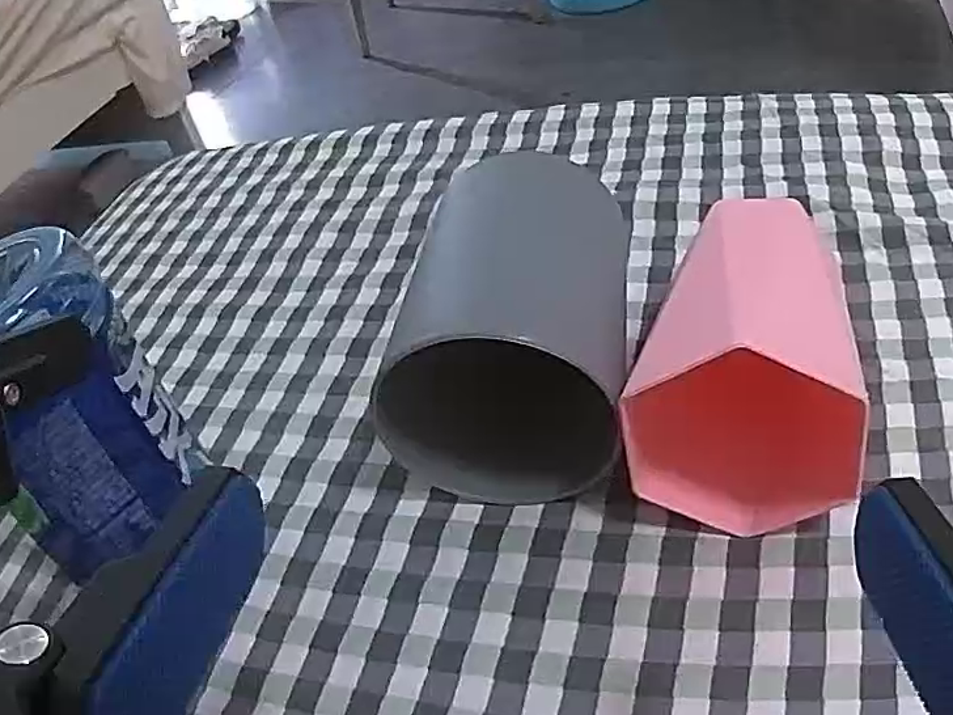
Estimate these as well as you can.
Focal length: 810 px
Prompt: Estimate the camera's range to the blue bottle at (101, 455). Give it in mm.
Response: 194 millimeters.

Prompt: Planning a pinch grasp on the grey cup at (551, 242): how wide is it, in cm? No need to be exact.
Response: Maybe 6 centimeters.

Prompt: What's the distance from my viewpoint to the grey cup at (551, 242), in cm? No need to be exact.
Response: Looks like 23 centimeters.

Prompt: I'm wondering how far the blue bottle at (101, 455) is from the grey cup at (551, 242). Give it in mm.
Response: Estimated: 144 millimeters.

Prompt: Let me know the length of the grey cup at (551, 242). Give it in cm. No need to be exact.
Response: It's 11 centimeters long.

